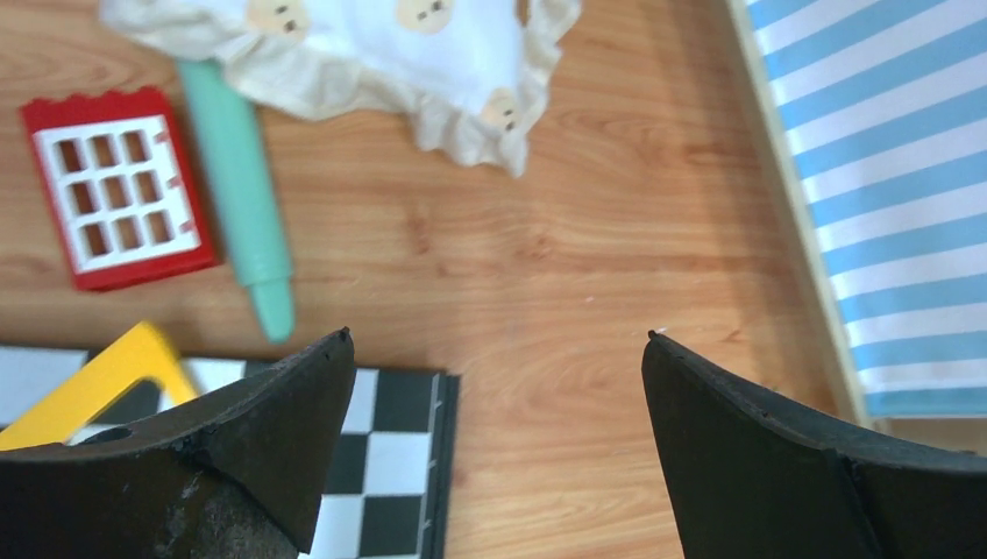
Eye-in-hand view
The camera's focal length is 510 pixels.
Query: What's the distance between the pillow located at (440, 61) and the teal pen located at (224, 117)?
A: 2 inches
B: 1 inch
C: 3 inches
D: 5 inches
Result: D
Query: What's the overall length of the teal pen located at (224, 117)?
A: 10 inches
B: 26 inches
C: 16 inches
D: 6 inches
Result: D
